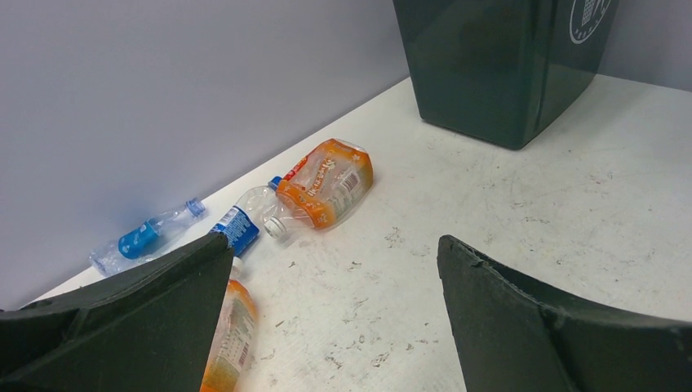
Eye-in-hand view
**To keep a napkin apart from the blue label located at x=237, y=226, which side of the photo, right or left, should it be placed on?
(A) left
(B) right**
B

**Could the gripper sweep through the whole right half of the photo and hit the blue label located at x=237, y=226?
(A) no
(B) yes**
A

